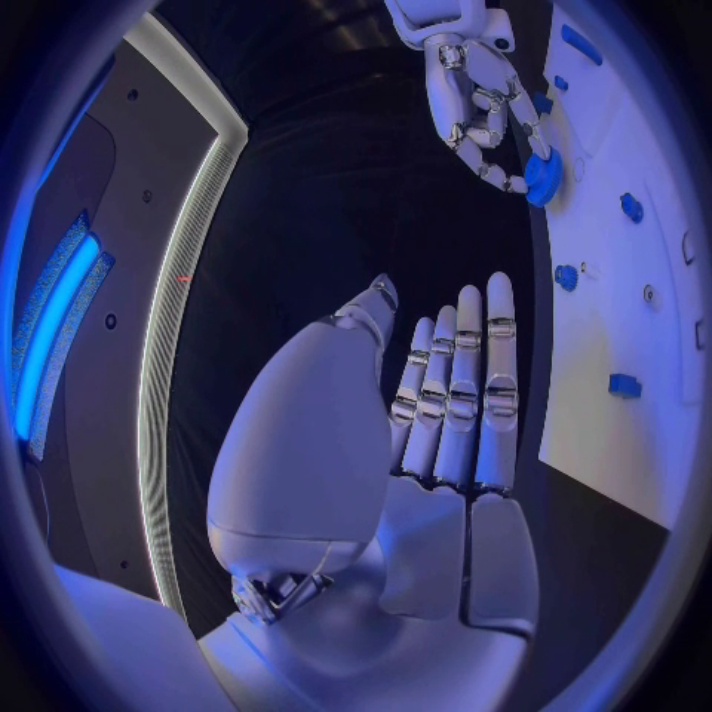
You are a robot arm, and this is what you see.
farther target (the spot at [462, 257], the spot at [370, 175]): the spot at [370, 175]
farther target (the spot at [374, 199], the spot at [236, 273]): the spot at [236, 273]
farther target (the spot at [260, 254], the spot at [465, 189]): the spot at [260, 254]
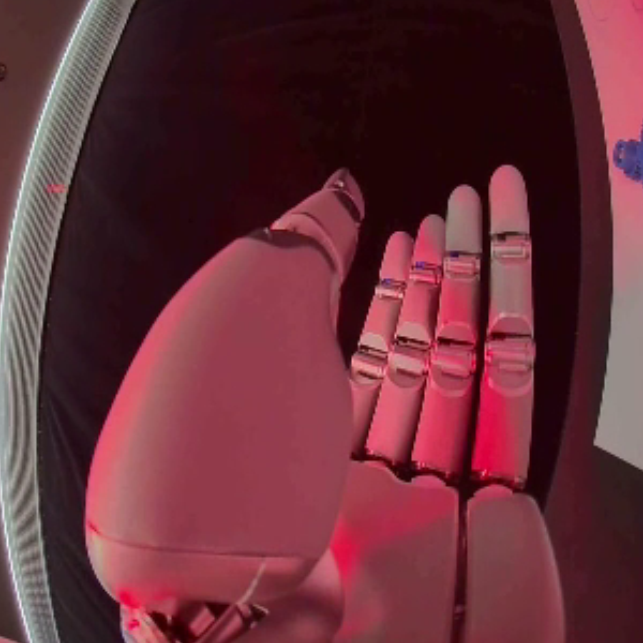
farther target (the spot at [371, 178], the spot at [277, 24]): the spot at [277, 24]
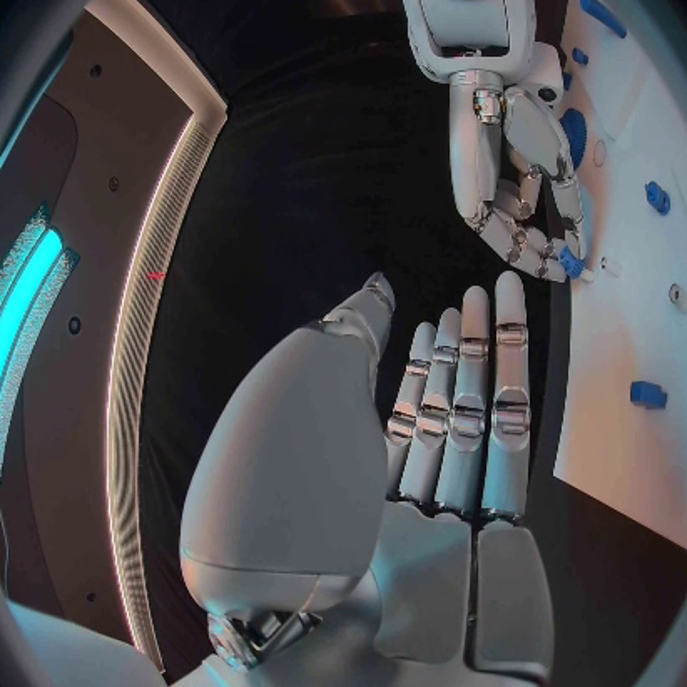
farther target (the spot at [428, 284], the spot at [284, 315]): the spot at [284, 315]
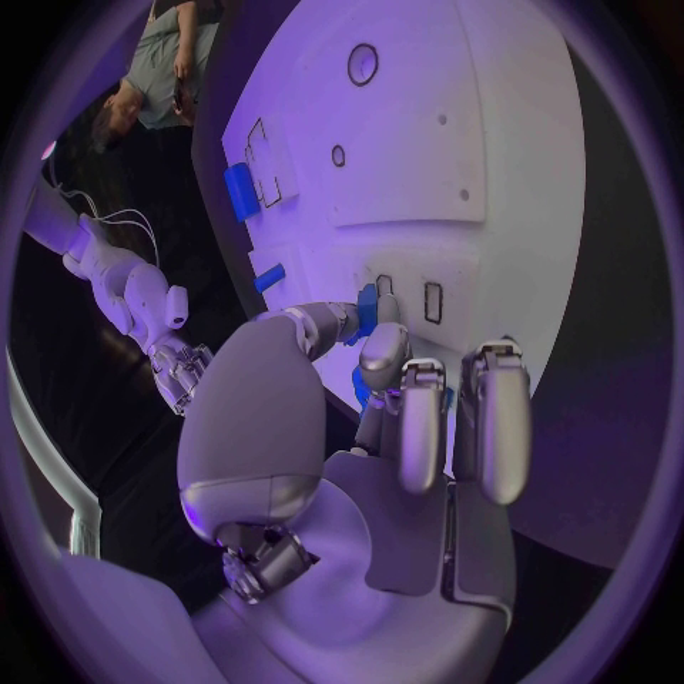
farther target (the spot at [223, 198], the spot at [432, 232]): the spot at [223, 198]
